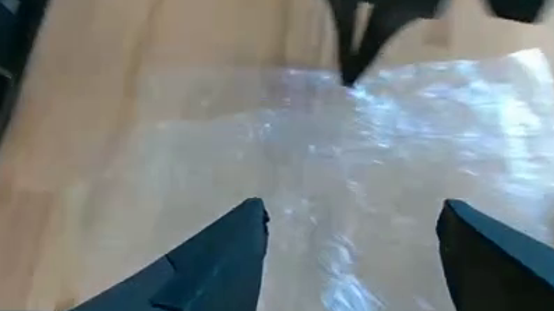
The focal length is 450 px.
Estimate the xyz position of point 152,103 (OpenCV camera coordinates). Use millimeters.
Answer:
(-74, -31, 282)

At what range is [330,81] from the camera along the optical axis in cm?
29.3

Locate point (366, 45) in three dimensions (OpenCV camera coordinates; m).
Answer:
(0.053, -0.064, 0.259)

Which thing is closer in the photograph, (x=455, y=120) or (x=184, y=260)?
(x=184, y=260)

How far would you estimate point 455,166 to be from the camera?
0.927ft

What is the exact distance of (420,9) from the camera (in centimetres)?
23.1

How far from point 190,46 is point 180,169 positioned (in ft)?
0.264

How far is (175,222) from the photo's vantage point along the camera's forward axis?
26.4 centimetres

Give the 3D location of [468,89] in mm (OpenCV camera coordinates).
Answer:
(132, -45, 298)

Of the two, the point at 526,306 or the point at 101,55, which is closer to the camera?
the point at 526,306

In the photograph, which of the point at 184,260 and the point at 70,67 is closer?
the point at 184,260

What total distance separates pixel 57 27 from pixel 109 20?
30 millimetres

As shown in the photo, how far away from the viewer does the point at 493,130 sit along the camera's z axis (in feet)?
0.955

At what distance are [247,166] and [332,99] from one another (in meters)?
0.070

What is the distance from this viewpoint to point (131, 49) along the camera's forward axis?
291mm

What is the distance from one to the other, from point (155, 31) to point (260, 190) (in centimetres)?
12.2

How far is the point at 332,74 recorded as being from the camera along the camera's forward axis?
0.295 m

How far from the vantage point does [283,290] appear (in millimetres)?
257

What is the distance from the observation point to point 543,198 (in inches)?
11.05

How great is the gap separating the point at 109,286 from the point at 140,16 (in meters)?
0.166

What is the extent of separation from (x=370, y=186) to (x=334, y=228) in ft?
0.114
